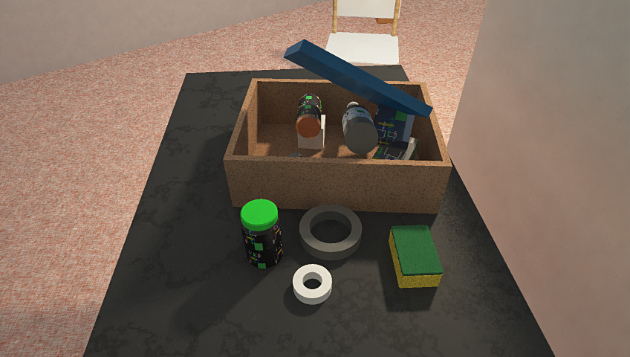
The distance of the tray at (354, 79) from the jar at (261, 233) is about 30.0 cm.
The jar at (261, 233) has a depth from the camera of 59.3 cm.
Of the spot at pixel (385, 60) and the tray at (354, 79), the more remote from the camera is the spot at pixel (385, 60).
